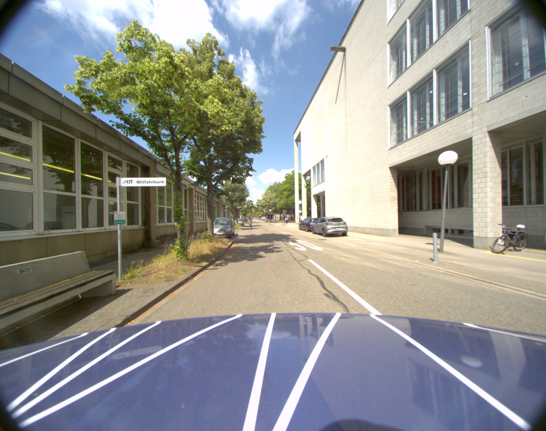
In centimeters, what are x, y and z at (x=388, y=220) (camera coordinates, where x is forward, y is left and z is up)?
(1304, -778, -19)

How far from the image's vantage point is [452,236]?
13.6 m

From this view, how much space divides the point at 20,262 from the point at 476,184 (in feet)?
49.4

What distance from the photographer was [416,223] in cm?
1389

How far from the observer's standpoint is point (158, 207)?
12.0 m

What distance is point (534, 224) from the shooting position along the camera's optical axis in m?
8.11

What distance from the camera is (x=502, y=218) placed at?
910 cm

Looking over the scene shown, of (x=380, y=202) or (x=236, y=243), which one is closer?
(x=236, y=243)

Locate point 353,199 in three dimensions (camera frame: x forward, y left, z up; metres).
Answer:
(17.47, -7.26, 1.62)

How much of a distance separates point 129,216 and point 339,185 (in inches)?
708

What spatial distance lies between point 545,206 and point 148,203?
17.7 m

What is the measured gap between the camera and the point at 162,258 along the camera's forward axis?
678 centimetres

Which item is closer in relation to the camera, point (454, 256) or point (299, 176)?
point (454, 256)

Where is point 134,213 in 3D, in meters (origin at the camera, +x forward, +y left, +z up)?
(9.78, 7.10, 0.23)

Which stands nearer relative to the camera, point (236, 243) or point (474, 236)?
point (474, 236)

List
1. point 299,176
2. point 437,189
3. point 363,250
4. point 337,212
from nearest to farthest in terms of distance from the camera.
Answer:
point 363,250
point 437,189
point 337,212
point 299,176

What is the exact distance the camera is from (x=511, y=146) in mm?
8740

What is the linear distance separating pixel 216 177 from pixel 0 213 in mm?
10152

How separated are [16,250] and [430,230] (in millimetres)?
18930

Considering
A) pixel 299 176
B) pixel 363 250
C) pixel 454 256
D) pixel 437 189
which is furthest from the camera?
pixel 299 176

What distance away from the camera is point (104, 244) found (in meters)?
7.33

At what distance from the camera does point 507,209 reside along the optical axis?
30.4ft

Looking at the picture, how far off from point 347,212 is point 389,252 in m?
10.1
